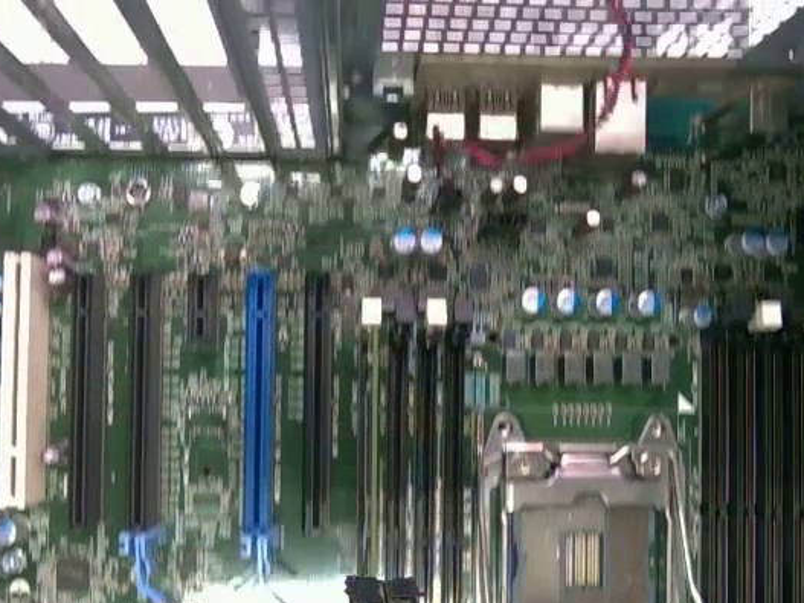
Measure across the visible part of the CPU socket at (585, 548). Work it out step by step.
True size: about 7.1 cm
Edges: (493, 550), (691, 546)
Size in the image = sqrt((691 - 493)^2 + (550 - 546)^2) = 198 px
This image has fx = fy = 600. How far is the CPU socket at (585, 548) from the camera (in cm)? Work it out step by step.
Distance from the camera = focal length * true size / size in the image = 600 * 7.1 / 198 = 21.5 cm
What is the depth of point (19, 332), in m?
0.205
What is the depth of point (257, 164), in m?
0.219
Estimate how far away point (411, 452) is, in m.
0.216
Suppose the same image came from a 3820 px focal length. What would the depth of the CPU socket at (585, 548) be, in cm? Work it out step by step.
Distance from the camera = focal length * true size / size in the image = 3820 * 7.1 / 198 = 137.0 cm
